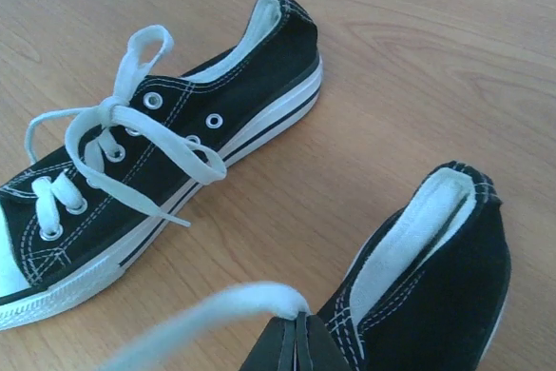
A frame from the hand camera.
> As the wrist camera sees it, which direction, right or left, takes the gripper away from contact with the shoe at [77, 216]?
right
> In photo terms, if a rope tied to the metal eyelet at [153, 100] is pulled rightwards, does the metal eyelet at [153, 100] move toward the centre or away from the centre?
toward the centre
